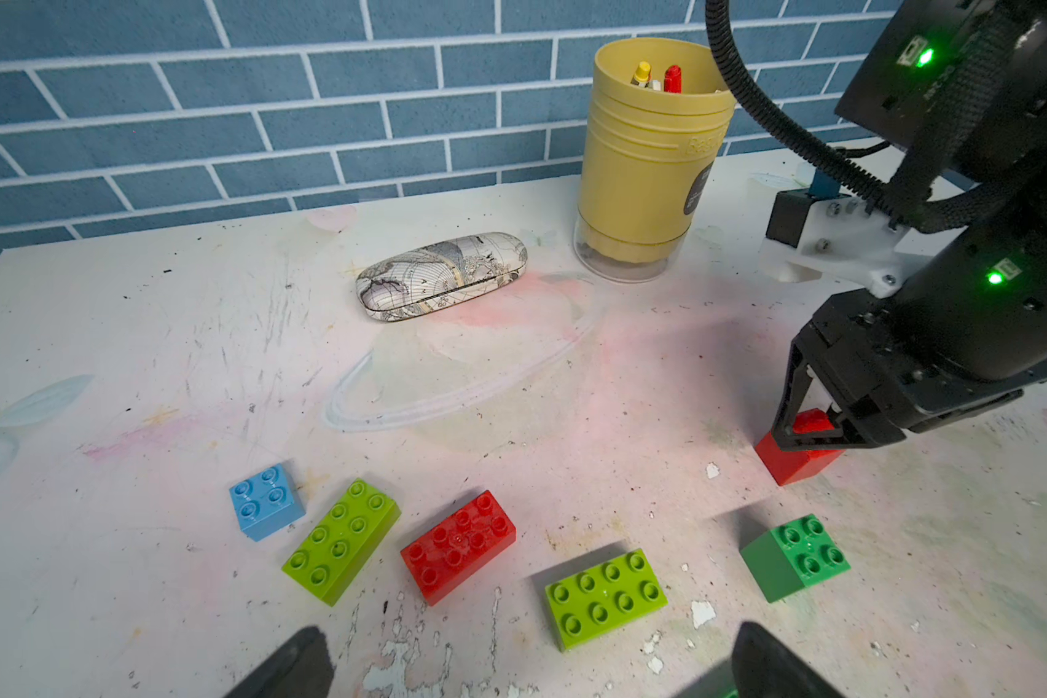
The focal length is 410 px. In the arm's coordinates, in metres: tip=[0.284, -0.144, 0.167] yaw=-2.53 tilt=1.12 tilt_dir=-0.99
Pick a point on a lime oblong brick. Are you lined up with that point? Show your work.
Lime oblong brick: pixel (606, 596)
Where the gripper would land if lowered vertically: (511, 687)
Error right in the picture ≈ 0.053 m
Error up in the picture ≈ 0.039 m
Picture right, in the arm's axes = (cos(yaw), sin(yaw)) = (cos(-2.53), sin(-2.53)) = (-0.819, -0.574)
Picture up, in the arm's axes = (-sin(yaw), cos(yaw)) = (0.574, -0.819)
Move = error right × picture right + error up × picture up = 0.053 × (-0.819, -0.574) + 0.039 × (0.574, -0.819) = (-0.021, -0.062) m
Target = tip + move = (0.284, -0.144) + (-0.021, -0.062) = (0.263, -0.206) m
Length of the move = √((-0.021)² + (-0.062)²) = 0.065 m
Lined up (within 0.02 m)? 0.065 ≥ 0.02, so no
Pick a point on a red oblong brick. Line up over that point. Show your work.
Red oblong brick: pixel (460, 546)
Where the gripper would land if lowered vertically: (511, 687)
Error right in the picture ≈ -0.032 m
Error up in the picture ≈ 0.065 m
Picture right, in the arm's axes = (cos(yaw), sin(yaw)) = (cos(-2.53), sin(-2.53)) = (-0.819, -0.574)
Picture up, in the arm's axes = (-sin(yaw), cos(yaw)) = (0.574, -0.819)
Move = error right × picture right + error up × picture up = -0.032 × (-0.819, -0.574) + 0.065 × (0.574, -0.819) = (0.064, -0.035) m
Target = tip + move = (0.284, -0.144) + (0.064, -0.035) = (0.348, -0.179) m
Length of the move = √(0.064² + (-0.035)²) = 0.073 m
Lined up already (within 0.02 m)? 0.073 ≥ 0.02, so no
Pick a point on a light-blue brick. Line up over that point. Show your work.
Light-blue brick: pixel (265, 500)
Where the gripper would land if lowered vertically: (511, 687)
Error right in the picture ≈ -0.157 m
Error up in the picture ≈ 0.091 m
Picture right, in the arm's axes = (cos(yaw), sin(yaw)) = (cos(-2.53), sin(-2.53)) = (-0.819, -0.574)
Picture up, in the arm's axes = (-sin(yaw), cos(yaw)) = (0.574, -0.819)
Move = error right × picture right + error up × picture up = -0.157 × (-0.819, -0.574) + 0.091 × (0.574, -0.819) = (0.181, 0.016) m
Target = tip + move = (0.284, -0.144) + (0.181, 0.016) = (0.465, -0.128) m
Length of the move = √(0.181² + 0.016²) = 0.182 m
Lined up already (within 0.02 m)? 0.182 ≥ 0.02, so no
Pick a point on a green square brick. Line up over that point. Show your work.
Green square brick: pixel (795, 559)
Where the gripper would land if lowered vertically: (511, 687)
Error right in the picture ≈ 0.159 m
Error up in the picture ≈ 0.054 m
Picture right, in the arm's axes = (cos(yaw), sin(yaw)) = (cos(-2.53), sin(-2.53)) = (-0.819, -0.574)
Picture up, in the arm's axes = (-sin(yaw), cos(yaw)) = (0.574, -0.819)
Move = error right × picture right + error up × picture up = 0.159 × (-0.819, -0.574) + 0.054 × (0.574, -0.819) = (-0.099, -0.135) m
Target = tip + move = (0.284, -0.144) + (-0.099, -0.135) = (0.185, -0.279) m
Length of the move = √((-0.099)² + (-0.135)²) = 0.167 m
Lined up already (within 0.02 m)? 0.167 ≥ 0.02, so no
